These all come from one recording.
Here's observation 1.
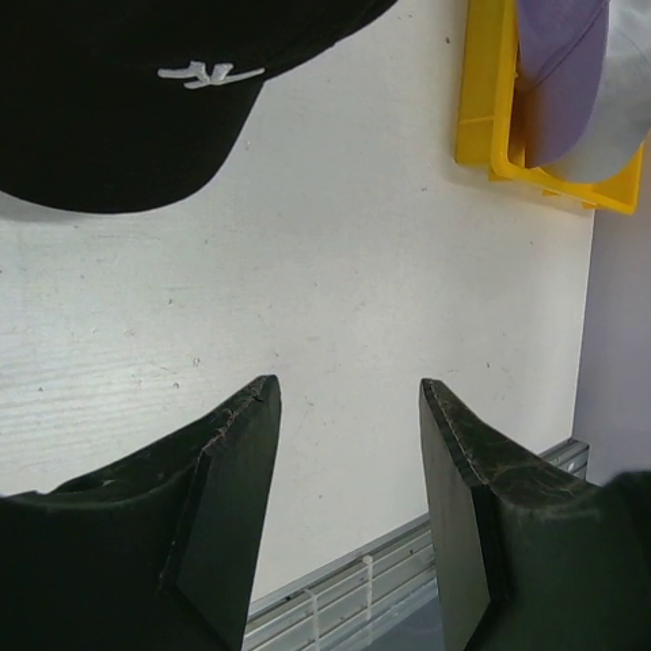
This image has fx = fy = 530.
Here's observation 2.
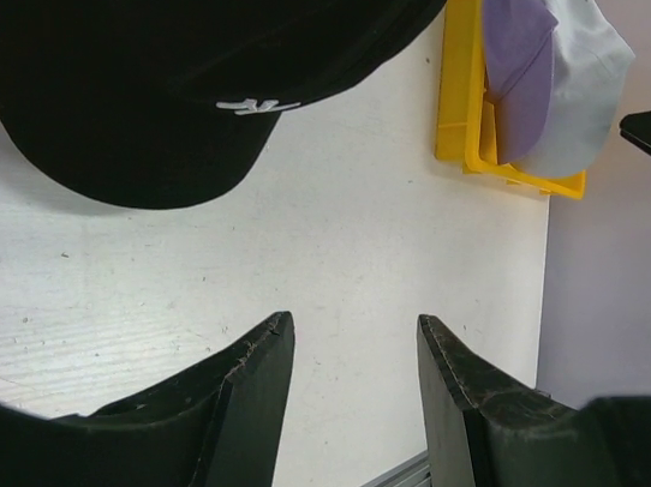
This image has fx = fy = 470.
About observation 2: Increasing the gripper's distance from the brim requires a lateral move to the left.
